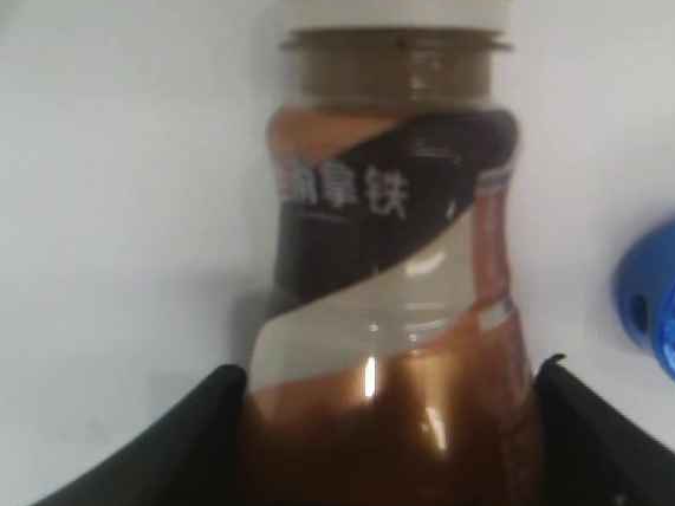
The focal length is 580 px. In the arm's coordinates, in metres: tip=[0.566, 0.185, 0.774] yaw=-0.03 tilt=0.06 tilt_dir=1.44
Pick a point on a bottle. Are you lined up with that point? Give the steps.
Bottle: pixel (393, 432)
Spot straight below the gripper: (388, 377)
Gap right in the image ≈ -0.001 m
Gap up in the image ≈ 0.020 m, ignoring height (the point only appears below the landing spot because of the viewpoint)
Image right, in the arm's axes = (cos(yaw), sin(yaw)) = (cos(-0.03), sin(-0.03)) = (1.000, -0.030)
Image up, in the arm's axes = (-sin(yaw), cos(yaw)) = (0.030, 1.000)
Move = gap right × image right + gap up × image up = -0.001 × (1.000, -0.030) + 0.020 × (0.030, 1.000) = (0.000, 0.020) m
New position = tip + move = (0.566, 0.185) + (0.000, 0.020) = (0.566, 0.205) m
Length of the move = √(0.000² + 0.020²) = 0.02000 m
Lined up (within 0.02 m)? 0.02000 ≥ 0.02, so no
